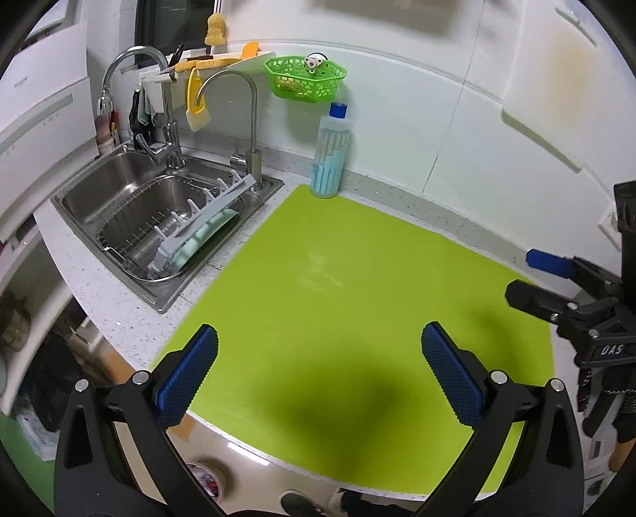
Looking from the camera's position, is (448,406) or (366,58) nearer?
(448,406)

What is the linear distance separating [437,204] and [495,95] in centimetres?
28.1

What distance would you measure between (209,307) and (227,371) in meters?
0.100

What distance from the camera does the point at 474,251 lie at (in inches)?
19.54

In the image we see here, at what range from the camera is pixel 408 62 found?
323mm

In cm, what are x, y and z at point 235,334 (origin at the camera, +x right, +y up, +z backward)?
(-11.0, -10.4, -30.5)

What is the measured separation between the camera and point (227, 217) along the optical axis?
389 millimetres

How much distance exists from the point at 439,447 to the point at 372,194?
0.514 meters

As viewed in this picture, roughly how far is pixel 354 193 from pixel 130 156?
814 millimetres

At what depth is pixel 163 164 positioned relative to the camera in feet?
1.919

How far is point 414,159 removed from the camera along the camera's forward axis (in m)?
0.458

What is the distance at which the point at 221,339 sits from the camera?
29.7 centimetres

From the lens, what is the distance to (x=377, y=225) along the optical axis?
1.636 ft

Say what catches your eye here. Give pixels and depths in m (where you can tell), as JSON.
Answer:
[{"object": "dish rack", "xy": [198, 222], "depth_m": 0.318}, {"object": "steel sink", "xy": [119, 175], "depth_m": 0.663}, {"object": "lime-green mat", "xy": [341, 302], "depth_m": 0.365}, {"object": "tall blue-capped bottle", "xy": [332, 151], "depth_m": 0.451}, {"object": "green basket", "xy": [306, 78]}]

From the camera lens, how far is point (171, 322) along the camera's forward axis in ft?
0.974

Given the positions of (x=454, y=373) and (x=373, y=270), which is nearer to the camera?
(x=454, y=373)

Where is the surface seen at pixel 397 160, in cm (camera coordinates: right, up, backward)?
(17.1, 20.8, -47.5)
